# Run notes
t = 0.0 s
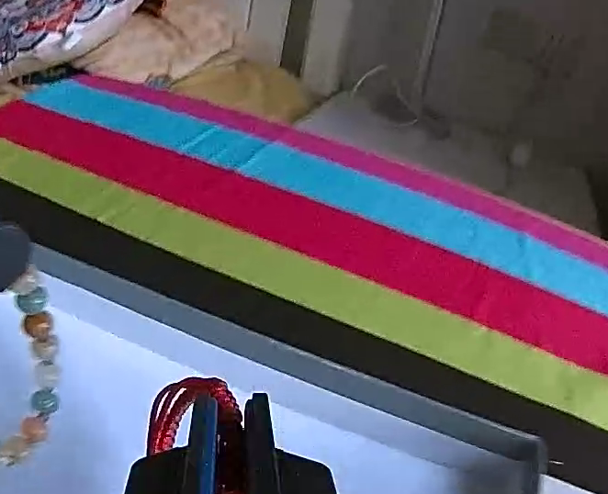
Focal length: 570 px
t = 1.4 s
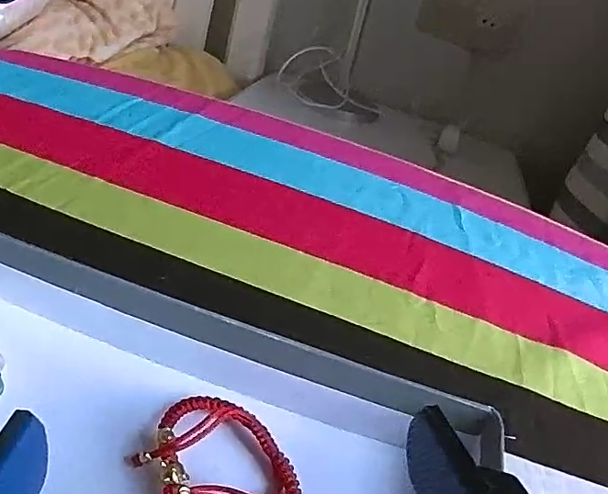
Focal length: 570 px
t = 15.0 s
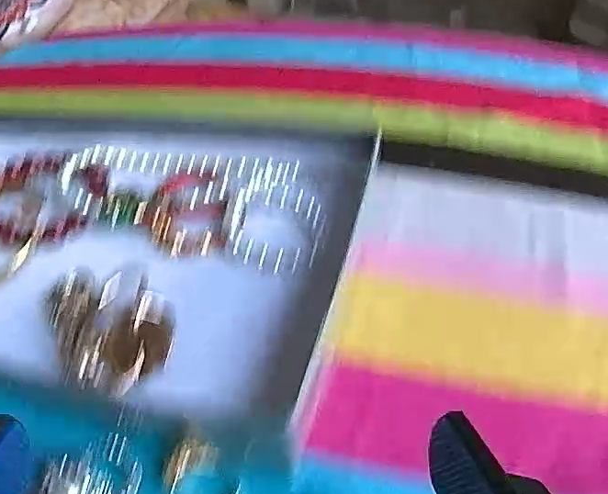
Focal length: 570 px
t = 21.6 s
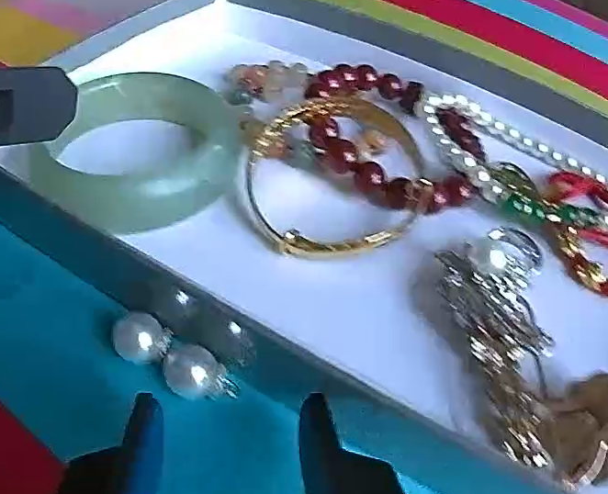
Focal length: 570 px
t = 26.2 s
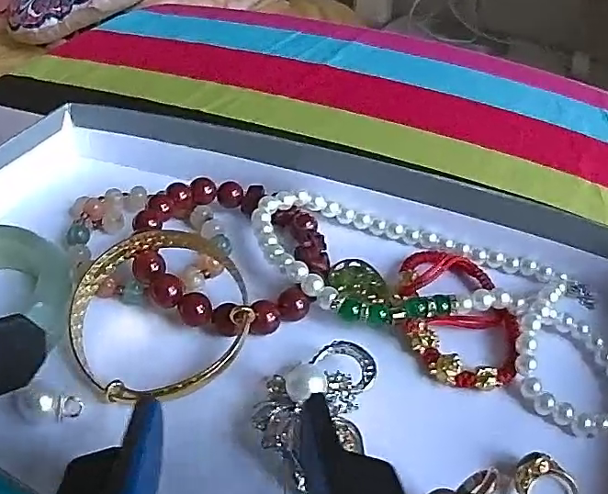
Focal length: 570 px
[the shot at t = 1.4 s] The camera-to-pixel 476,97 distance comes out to 39.5 in.
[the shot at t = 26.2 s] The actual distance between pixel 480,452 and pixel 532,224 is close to 3.8 in.
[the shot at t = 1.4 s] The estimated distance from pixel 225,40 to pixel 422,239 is 33.3 in.
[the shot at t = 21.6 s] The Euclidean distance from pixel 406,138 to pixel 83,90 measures 4.8 in.
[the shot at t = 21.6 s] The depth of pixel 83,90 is 8.0 in.
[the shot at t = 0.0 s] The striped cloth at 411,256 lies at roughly 13.9 in from the camera.
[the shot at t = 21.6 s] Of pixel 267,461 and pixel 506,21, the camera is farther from pixel 506,21.
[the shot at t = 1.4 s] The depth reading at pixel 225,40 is 41.7 in.
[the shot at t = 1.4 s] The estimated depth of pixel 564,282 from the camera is 14.0 in.
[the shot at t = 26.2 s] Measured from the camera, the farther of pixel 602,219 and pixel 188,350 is pixel 602,219.
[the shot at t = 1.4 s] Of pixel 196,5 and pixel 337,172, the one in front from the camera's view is pixel 337,172.
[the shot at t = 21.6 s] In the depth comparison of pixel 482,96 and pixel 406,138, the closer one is pixel 406,138.
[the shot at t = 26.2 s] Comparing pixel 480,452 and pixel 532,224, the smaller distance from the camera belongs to pixel 480,452.
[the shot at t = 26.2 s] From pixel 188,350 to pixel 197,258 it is 1.5 in.
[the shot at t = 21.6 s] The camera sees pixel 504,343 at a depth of 5.8 in.
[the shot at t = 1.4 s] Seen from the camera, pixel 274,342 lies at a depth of 7.6 in.
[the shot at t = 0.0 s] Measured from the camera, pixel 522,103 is 38.8 in away.
